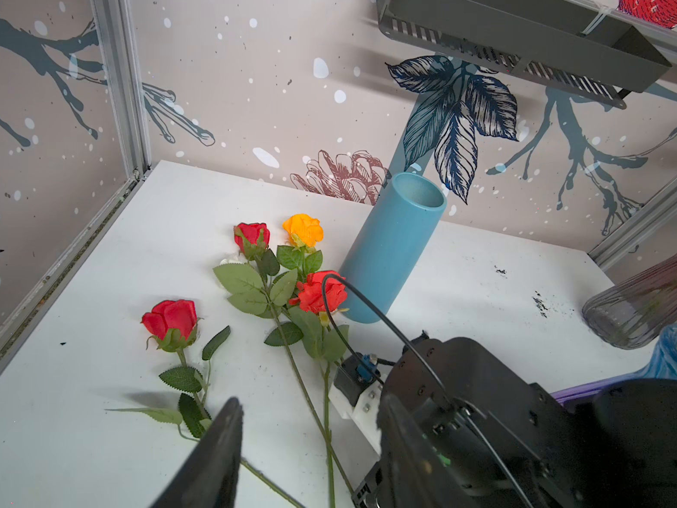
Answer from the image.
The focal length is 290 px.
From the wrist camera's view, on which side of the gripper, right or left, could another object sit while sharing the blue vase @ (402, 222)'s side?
right
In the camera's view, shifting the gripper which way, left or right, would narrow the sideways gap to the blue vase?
right
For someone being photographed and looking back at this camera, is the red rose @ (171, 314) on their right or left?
right
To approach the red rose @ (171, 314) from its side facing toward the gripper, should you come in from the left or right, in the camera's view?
right
